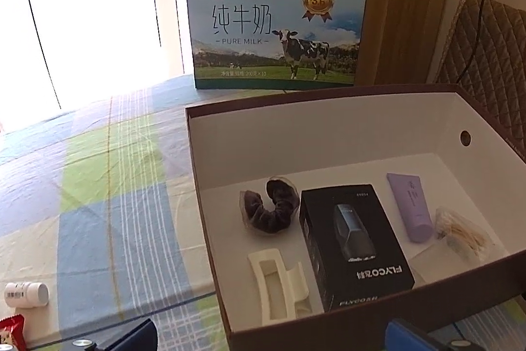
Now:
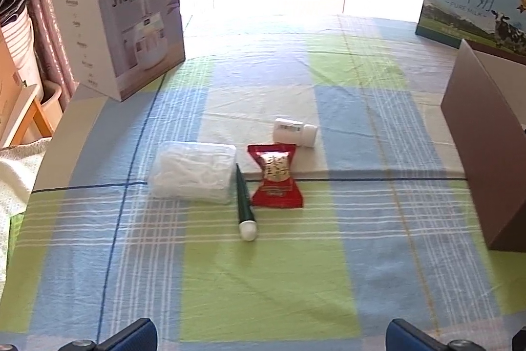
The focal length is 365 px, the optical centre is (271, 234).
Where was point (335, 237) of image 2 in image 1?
out of view
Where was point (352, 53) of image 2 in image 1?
[111, 148]
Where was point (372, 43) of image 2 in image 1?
[138, 124]
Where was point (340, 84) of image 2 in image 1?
[86, 203]
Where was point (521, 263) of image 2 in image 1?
out of view
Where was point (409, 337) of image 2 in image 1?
on the gripper
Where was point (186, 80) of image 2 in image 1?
out of view
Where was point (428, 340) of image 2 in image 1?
on the gripper
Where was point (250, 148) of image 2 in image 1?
out of view
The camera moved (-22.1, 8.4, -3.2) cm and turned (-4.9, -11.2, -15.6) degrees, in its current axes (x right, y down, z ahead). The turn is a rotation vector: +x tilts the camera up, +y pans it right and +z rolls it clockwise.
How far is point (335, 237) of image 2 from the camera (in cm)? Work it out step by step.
Match in image 1: out of view, so can't triangulate
Depth by eye ≈ 33.5 cm
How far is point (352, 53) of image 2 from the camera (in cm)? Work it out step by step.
Match in image 1: (111, 148)
Lens distortion: too large to triangulate
Depth by eye ≈ 53.3 cm
